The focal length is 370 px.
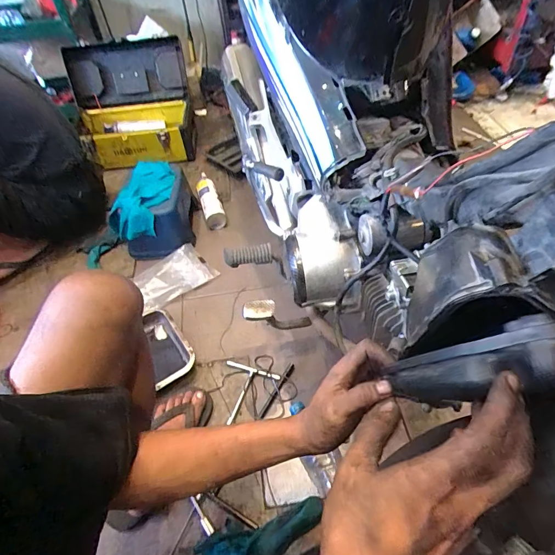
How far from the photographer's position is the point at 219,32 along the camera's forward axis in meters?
1.958

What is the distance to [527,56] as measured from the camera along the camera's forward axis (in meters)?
1.587

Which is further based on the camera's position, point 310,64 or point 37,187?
point 37,187

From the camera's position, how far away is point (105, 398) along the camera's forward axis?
1.367 ft

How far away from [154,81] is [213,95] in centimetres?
27.1

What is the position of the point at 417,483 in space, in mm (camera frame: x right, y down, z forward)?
(80, 118, 215)

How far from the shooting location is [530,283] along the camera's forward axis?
0.224 meters

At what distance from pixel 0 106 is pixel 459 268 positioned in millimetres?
1414

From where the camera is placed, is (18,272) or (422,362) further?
(18,272)

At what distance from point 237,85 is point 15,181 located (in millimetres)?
739

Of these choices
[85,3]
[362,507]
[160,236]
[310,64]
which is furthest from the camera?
[85,3]

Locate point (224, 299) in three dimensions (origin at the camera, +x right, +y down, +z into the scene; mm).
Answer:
(-150, 63, 1061)

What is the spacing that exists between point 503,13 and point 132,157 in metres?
1.766

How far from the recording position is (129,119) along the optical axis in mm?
1685

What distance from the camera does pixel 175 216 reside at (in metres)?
1.136

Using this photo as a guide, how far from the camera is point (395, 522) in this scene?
0.211 meters

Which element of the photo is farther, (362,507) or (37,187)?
(37,187)

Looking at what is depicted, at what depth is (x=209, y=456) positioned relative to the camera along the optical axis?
0.424m

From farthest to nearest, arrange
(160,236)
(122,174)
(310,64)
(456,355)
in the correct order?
1. (122,174)
2. (160,236)
3. (310,64)
4. (456,355)

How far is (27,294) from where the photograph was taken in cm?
113.7

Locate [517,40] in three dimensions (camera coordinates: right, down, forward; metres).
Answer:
(1.020, -1.006, 1.584)

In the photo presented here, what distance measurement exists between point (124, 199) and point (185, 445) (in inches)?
35.45

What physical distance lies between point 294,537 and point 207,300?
1.993ft
